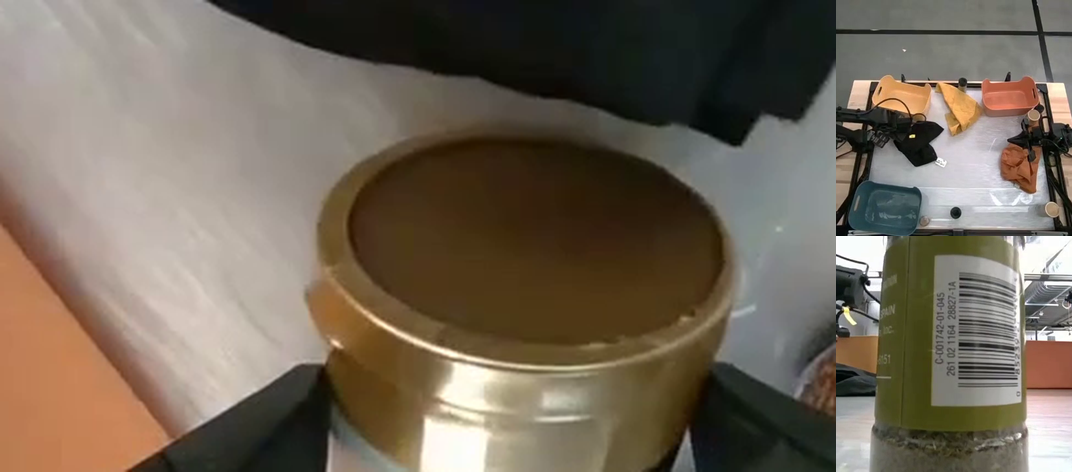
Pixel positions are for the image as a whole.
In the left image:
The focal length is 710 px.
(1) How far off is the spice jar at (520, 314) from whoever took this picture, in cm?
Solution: 8.5 cm
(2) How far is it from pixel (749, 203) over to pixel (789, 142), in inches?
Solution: 0.5 in
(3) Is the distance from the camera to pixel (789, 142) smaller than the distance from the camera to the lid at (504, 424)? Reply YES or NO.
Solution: NO
